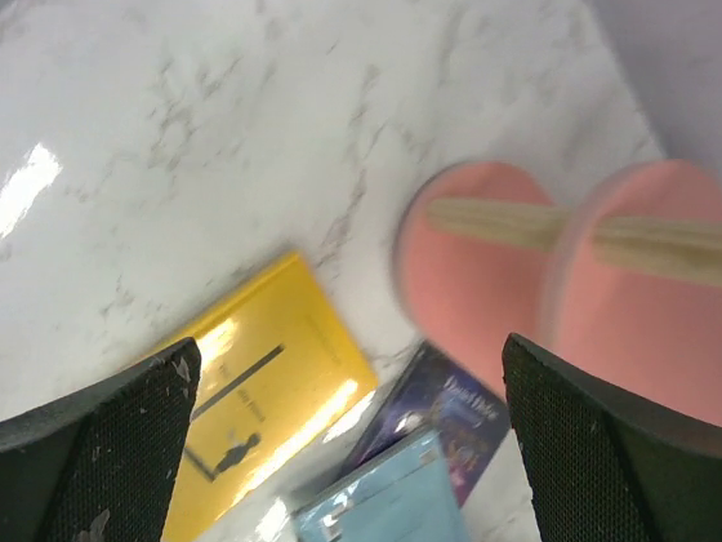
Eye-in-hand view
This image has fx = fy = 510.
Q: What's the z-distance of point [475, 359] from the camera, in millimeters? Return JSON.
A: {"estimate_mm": 481}
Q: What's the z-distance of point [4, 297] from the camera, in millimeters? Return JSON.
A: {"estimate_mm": 326}
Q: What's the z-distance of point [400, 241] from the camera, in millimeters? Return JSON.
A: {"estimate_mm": 434}
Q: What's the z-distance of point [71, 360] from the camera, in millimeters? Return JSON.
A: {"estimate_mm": 350}
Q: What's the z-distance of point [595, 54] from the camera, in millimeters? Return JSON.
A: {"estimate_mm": 529}
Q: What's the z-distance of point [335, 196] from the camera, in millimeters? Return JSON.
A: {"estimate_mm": 420}
